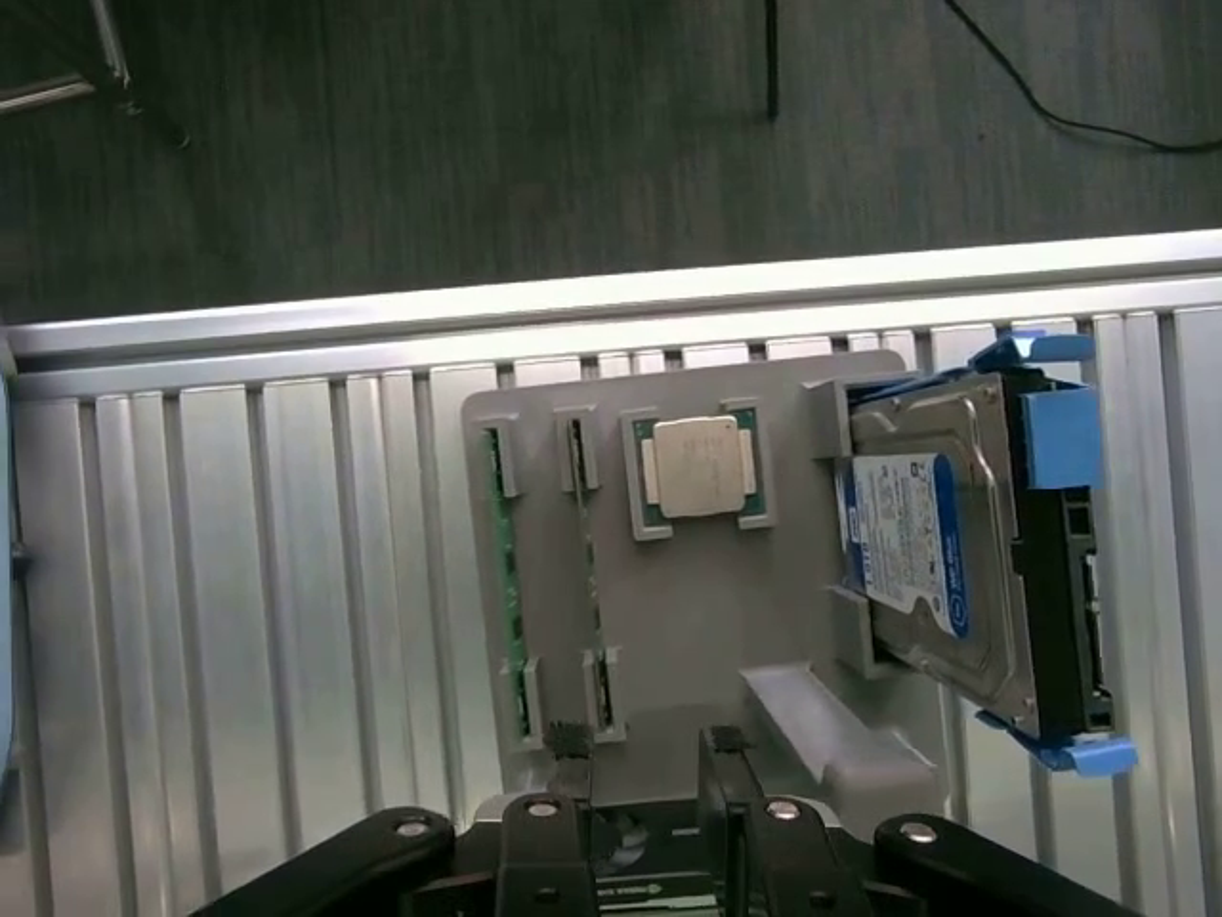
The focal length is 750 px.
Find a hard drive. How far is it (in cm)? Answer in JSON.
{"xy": [969, 549], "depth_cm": 22.6}
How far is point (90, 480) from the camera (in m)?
0.35
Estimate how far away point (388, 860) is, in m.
0.09
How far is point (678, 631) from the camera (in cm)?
34.7
